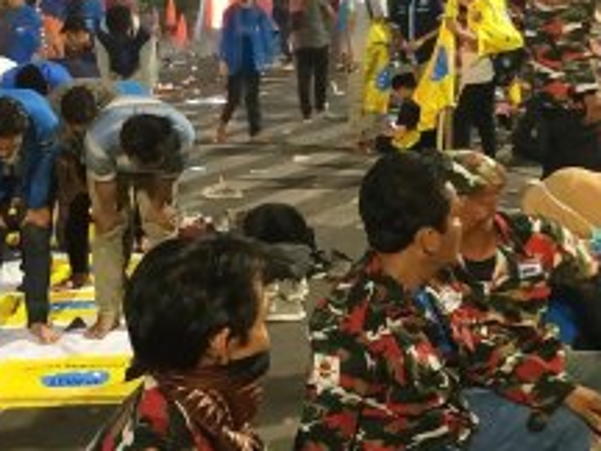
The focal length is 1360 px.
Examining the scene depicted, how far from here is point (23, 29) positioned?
13524 mm

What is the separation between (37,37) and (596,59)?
279 inches

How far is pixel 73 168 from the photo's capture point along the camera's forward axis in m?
7.98

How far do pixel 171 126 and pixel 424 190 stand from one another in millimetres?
3489

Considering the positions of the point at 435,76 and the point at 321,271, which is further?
the point at 435,76

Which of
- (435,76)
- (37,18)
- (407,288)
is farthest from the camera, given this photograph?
(37,18)

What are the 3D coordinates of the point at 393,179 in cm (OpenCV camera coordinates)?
(26, -13, 390)

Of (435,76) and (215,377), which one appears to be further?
(435,76)

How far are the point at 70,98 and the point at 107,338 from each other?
1.38 metres

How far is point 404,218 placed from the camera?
12.8 ft

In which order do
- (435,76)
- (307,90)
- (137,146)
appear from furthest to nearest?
1. (307,90)
2. (435,76)
3. (137,146)

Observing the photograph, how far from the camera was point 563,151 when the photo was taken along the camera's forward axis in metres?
7.96

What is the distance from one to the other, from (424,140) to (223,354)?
934cm

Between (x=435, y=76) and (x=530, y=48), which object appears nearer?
(x=530, y=48)

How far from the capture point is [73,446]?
6.04 meters

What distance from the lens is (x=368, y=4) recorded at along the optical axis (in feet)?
51.3

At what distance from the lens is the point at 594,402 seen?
4399mm

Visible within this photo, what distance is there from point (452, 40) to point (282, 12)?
1557 cm

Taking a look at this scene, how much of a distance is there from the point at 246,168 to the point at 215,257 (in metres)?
10.8

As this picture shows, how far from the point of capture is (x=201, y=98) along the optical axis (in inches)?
779

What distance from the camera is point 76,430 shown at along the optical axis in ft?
20.5

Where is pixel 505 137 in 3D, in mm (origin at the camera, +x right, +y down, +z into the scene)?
(2219, -964, 15445)

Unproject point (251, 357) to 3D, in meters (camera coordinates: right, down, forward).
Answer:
(-0.10, 0.27, 2.76)
